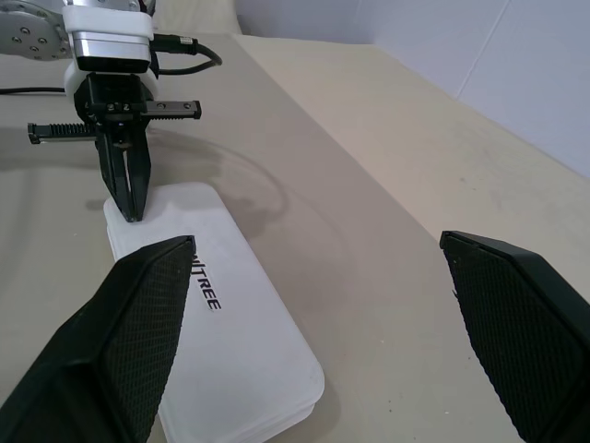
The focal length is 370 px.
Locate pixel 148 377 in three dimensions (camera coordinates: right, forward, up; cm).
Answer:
(-2.7, 7.0, -3.0)

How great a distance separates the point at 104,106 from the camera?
245 mm

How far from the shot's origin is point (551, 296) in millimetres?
64

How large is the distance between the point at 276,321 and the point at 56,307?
13.5 cm

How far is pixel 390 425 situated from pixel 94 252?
22.4 cm

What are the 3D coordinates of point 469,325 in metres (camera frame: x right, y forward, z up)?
(0.043, 0.087, -0.025)

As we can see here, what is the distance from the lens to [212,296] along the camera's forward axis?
237 millimetres

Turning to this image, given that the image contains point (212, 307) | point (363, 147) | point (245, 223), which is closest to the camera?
point (212, 307)

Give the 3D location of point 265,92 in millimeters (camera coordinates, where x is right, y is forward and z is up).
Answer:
(-38, 543, 192)

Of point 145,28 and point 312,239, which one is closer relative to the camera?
point 145,28

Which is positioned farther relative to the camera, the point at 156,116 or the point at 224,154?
the point at 224,154

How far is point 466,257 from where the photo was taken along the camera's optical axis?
0.089 metres

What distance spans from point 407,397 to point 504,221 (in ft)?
0.955

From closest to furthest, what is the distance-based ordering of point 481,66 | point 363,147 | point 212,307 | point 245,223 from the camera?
1. point 212,307
2. point 245,223
3. point 363,147
4. point 481,66

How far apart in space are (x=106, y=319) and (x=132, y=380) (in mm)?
13

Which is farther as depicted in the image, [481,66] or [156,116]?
[481,66]

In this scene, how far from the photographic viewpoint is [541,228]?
1.426ft

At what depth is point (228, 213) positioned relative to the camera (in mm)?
300

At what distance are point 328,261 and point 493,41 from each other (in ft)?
2.032

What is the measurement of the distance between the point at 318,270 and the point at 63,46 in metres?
0.262

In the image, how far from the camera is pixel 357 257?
313 millimetres

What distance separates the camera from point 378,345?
24.9 centimetres

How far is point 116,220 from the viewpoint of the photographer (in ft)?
0.875
